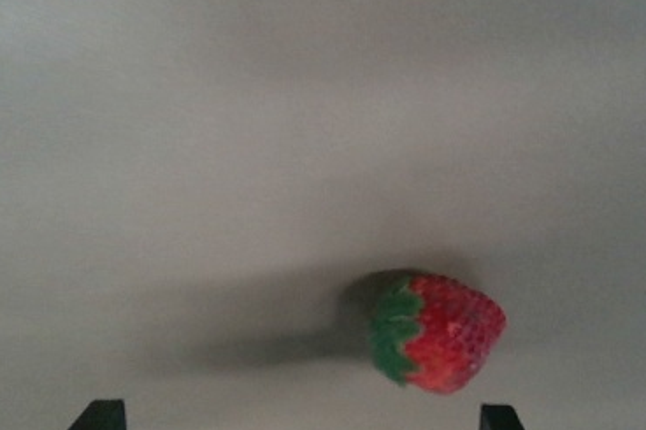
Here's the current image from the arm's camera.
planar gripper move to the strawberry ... 0.033 m right, 0.020 m up
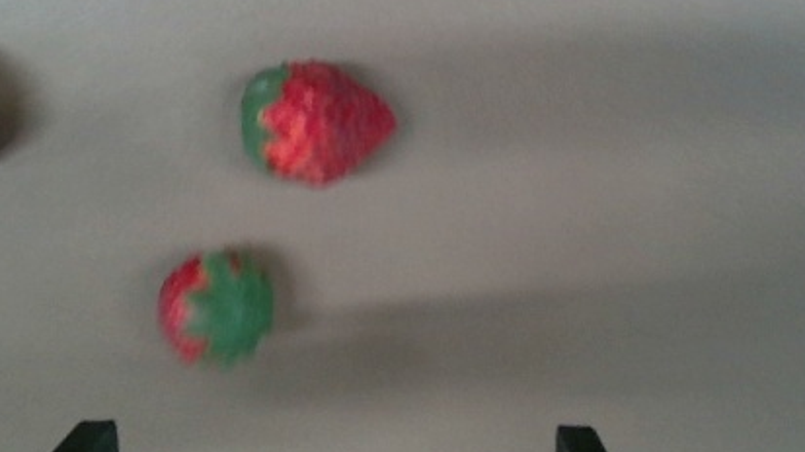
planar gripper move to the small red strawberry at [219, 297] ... 0.036 m left, 0.020 m up
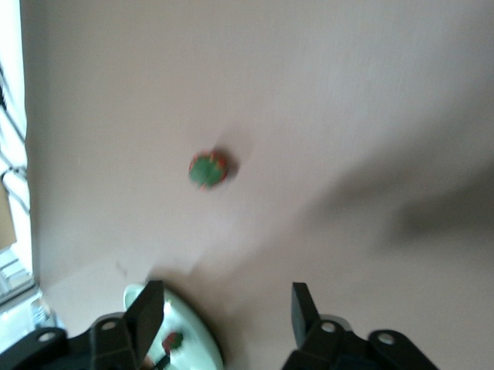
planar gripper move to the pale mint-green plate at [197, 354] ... 0.054 m left, 0.186 m down
